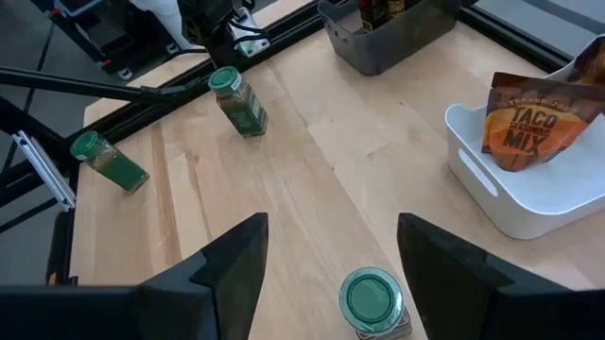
Figure out if the end effector must move up or down in its own image frame to point at the dark grey tray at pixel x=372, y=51. -> Move up in the image.
to reach the packet at pixel x=543, y=110 do the jaws go right? (yes/no) -> Yes
Along the approach direction, how far is the packet at pixel x=543, y=110 past the fingertips? -> 16.5 cm or so.
Find how much the packet at pixel x=543, y=110 is above or below the end effector axis, per the wrist camera. -> 1.3 cm up.
With 14 cm more along my pointing direction, would I still be short of the green-lidded jar at pixel x=91, y=149? (yes/no) -> Yes
